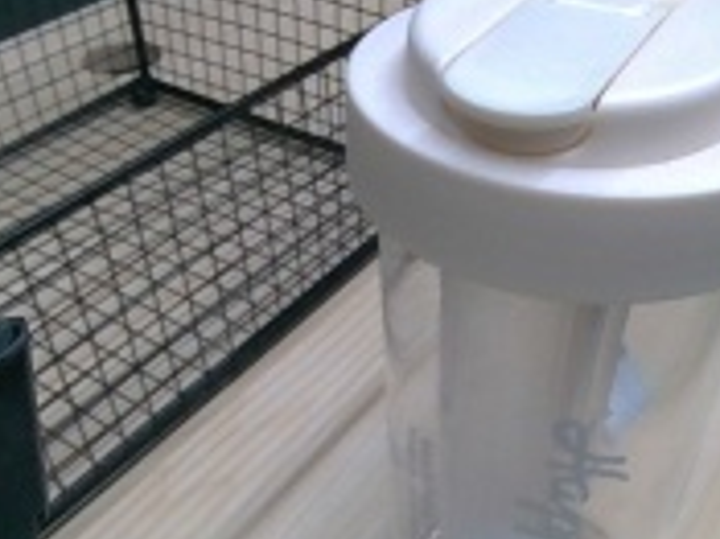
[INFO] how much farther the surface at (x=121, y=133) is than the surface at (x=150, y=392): 16.6 cm
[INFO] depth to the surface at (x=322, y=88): 52.1 cm
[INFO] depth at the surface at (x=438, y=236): 14.0 cm
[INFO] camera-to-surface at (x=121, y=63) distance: 55.5 cm
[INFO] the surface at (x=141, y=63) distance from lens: 51.7 cm
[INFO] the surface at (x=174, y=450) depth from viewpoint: 31.4 cm
